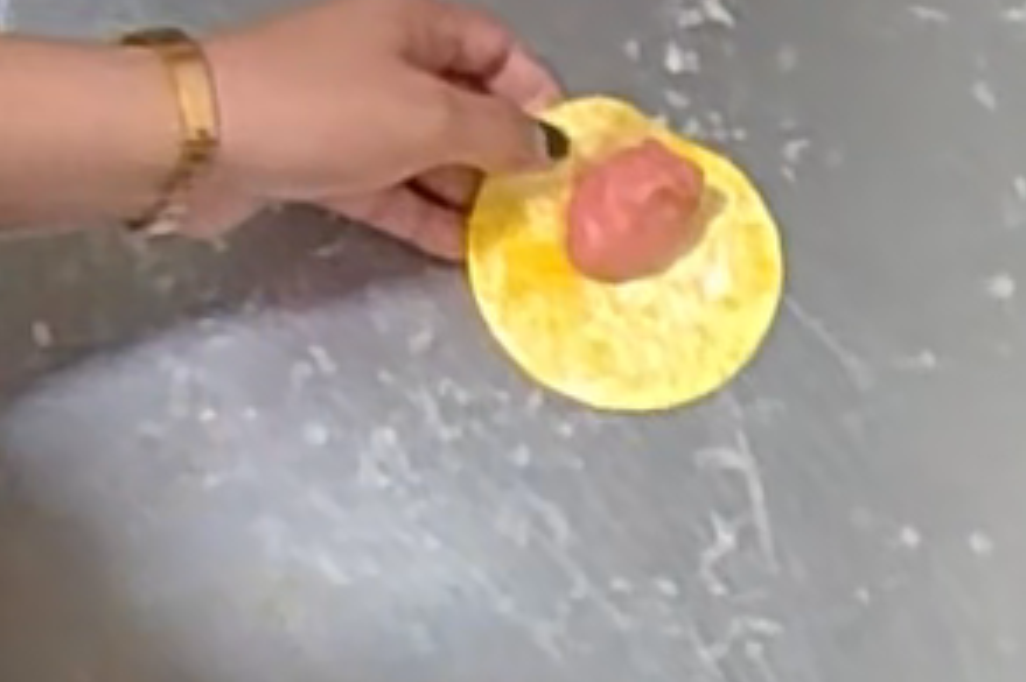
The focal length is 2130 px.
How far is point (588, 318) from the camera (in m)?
0.562
